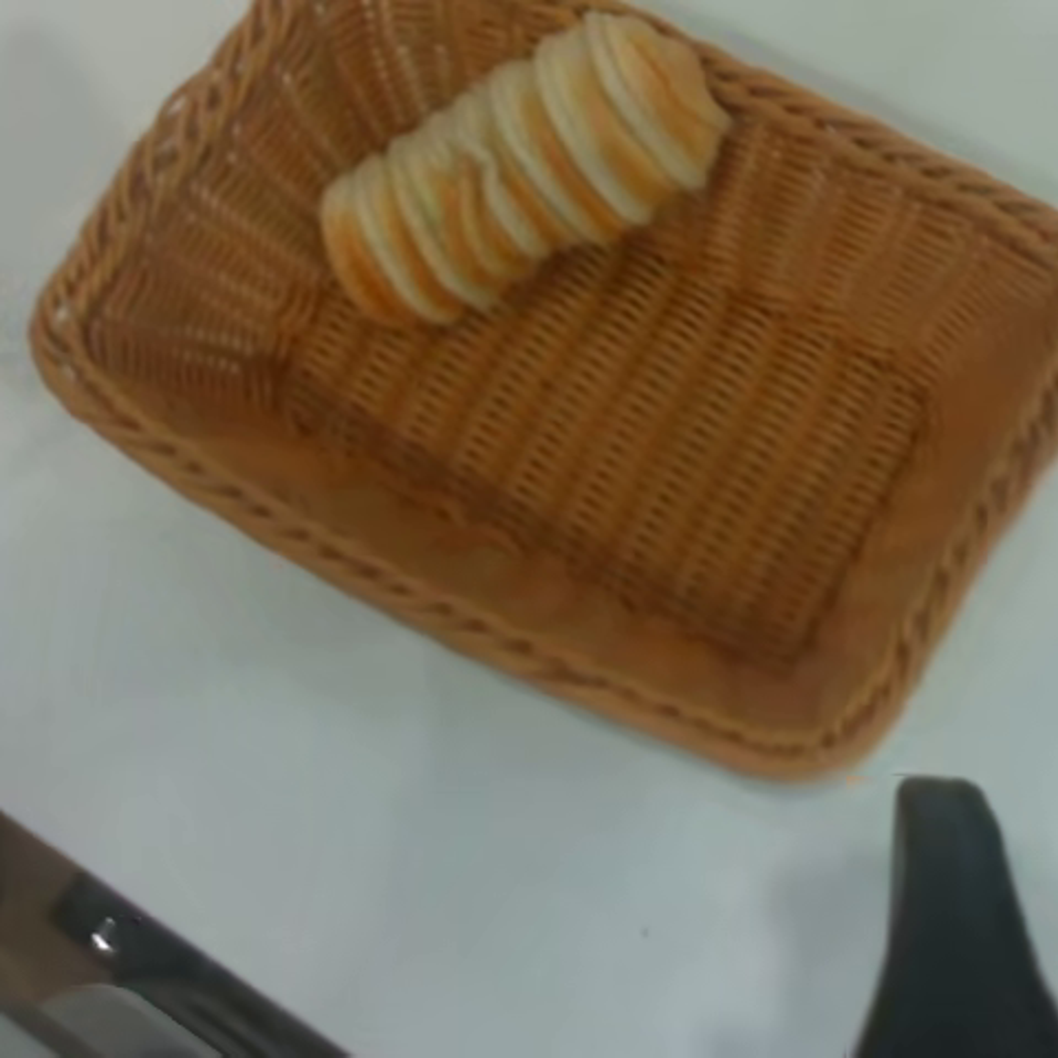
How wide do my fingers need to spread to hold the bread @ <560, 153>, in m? Around 0.059 m, I'd say.
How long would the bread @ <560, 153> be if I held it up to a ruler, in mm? Roughly 144 mm.
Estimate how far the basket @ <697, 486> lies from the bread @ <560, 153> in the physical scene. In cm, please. Around 12.4 cm.
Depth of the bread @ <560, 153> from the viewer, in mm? Somewhere near 425 mm.
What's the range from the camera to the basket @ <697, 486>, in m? I'd estimate 0.478 m.
